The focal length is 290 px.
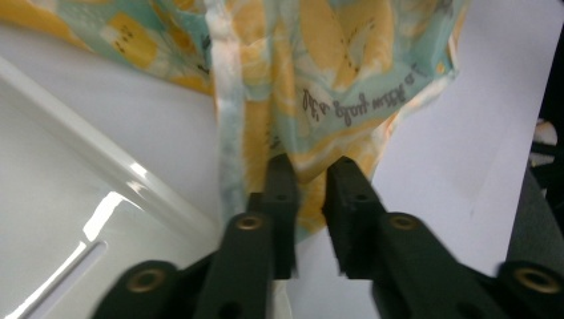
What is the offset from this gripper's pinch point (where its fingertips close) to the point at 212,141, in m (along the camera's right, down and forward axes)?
(-0.043, -0.016, 0.024)

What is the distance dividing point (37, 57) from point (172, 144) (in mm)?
64

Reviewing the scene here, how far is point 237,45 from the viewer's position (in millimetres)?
82

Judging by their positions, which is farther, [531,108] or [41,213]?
[531,108]

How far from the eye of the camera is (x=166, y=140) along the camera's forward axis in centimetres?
13.0

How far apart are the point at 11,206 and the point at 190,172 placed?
6.3cm

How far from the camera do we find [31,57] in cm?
11.9

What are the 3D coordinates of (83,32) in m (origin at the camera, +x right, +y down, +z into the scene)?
(-0.080, -0.051, 0.115)

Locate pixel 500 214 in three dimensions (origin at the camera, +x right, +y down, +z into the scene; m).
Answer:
(0.152, 0.038, 0.199)

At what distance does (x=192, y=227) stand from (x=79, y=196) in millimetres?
44

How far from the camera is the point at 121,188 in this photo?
4.55 inches

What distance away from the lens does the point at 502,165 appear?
214mm

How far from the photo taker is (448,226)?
0.177 m

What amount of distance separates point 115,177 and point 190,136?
36 mm

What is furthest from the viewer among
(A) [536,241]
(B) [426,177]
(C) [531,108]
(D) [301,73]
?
(A) [536,241]

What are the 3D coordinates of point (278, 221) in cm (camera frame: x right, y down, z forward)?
(-0.1, 1.6, 7.6)

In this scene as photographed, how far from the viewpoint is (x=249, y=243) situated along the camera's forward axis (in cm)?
6.4

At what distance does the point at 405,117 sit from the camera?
0.186 m

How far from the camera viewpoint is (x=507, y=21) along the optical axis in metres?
0.275

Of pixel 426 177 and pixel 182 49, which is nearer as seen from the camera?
pixel 182 49

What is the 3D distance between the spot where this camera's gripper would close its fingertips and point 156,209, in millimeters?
62

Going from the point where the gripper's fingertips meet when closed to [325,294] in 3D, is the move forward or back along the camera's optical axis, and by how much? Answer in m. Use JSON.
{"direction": "forward", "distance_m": 0.023}

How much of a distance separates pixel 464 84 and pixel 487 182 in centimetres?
7.8

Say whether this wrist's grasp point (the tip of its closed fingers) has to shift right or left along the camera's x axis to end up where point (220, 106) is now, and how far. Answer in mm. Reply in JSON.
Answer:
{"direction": "left", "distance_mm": 28}

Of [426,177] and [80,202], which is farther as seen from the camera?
[426,177]

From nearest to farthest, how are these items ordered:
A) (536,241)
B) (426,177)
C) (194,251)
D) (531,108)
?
(194,251), (426,177), (531,108), (536,241)
